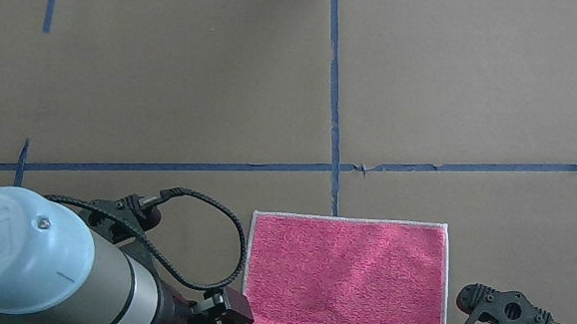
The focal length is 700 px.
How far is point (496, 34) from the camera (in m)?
0.973
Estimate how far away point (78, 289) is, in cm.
44.8
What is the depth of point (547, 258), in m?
0.858
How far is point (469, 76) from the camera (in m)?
0.945
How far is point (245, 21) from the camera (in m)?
0.976
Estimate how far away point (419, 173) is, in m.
0.896
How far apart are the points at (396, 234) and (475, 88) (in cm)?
24.3
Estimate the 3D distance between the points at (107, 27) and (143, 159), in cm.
21.7
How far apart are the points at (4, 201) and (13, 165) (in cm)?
52.7
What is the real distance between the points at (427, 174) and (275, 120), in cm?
21.4
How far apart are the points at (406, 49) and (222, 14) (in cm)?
26.4
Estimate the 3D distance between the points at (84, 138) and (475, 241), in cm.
51.9
